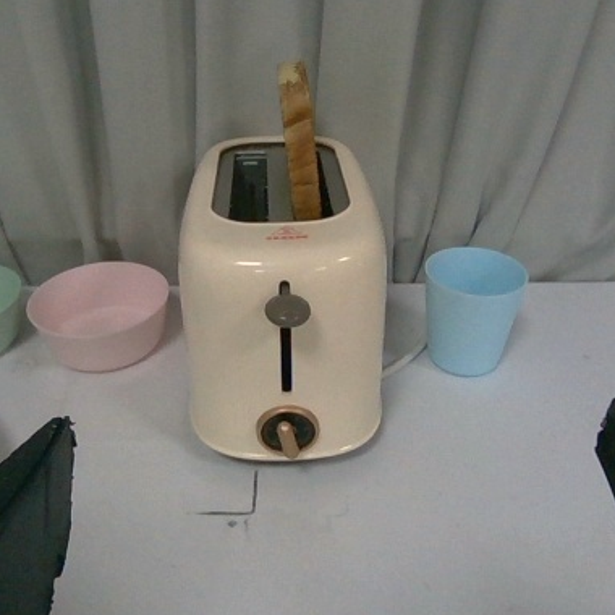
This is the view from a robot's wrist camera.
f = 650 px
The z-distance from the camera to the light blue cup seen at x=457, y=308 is 0.48 m.
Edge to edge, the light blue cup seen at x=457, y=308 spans 0.06 m.
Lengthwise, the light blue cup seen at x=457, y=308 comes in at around 0.10 m.
